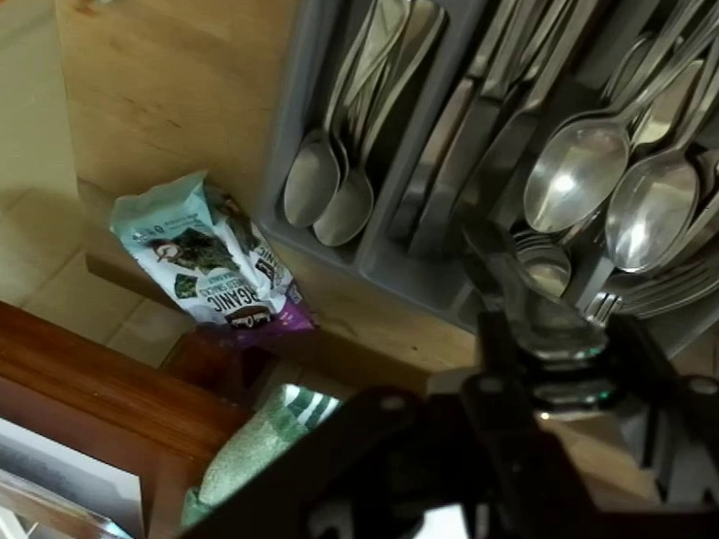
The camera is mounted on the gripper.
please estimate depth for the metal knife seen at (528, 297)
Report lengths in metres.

0.178

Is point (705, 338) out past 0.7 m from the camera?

no

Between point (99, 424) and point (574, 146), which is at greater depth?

point (99, 424)

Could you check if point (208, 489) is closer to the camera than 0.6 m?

yes

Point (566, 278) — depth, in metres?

0.380

